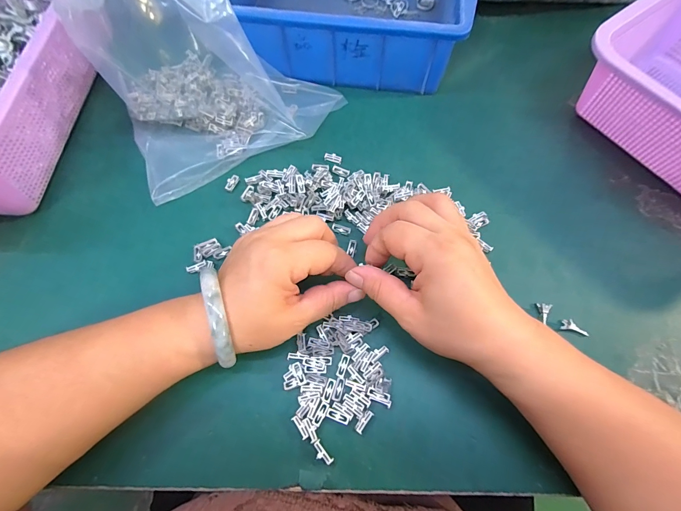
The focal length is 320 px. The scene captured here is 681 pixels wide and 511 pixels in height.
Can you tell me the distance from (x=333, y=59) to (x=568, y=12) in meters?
0.32

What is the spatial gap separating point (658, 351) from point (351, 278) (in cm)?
24.7

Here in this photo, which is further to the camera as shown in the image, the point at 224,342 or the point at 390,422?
the point at 390,422

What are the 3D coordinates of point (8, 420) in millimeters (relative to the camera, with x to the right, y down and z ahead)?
(-174, 87, 163)

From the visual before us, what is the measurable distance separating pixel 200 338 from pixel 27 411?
9.2cm

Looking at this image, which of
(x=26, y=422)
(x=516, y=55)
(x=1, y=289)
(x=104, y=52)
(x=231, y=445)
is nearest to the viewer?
(x=26, y=422)

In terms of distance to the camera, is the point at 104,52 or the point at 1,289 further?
the point at 104,52

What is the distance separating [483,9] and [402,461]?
48.8 centimetres

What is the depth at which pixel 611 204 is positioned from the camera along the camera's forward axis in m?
0.30

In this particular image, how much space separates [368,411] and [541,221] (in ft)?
0.74

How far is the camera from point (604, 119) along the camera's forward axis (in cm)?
31.0

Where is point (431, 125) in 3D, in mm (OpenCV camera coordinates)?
(92, -131, 327)

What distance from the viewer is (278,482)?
21.1 centimetres

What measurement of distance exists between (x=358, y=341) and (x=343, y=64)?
271 millimetres

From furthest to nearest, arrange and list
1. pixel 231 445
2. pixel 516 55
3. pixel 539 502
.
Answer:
pixel 539 502
pixel 516 55
pixel 231 445

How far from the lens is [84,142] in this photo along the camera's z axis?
0.32 meters

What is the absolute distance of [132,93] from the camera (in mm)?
315

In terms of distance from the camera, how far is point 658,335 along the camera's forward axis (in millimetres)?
250

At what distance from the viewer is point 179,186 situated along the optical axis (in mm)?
293

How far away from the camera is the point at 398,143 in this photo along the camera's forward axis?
321mm

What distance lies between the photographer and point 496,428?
227mm

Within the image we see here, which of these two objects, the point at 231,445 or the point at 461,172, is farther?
the point at 461,172

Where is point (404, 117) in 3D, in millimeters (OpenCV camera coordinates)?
(66, -141, 331)
